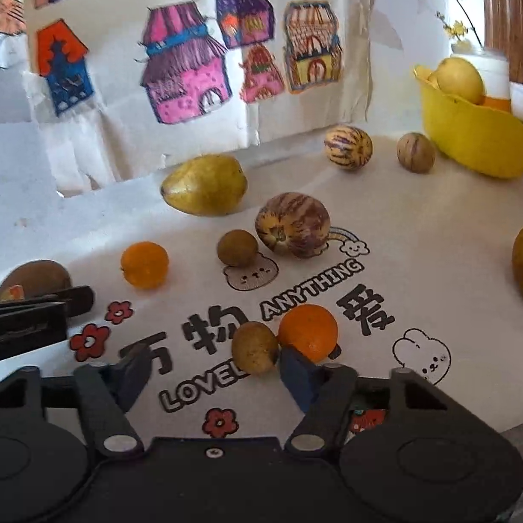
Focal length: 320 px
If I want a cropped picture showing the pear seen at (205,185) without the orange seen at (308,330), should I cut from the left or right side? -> right
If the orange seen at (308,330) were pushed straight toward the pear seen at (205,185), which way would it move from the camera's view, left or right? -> left
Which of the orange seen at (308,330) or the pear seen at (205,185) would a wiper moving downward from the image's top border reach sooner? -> the pear
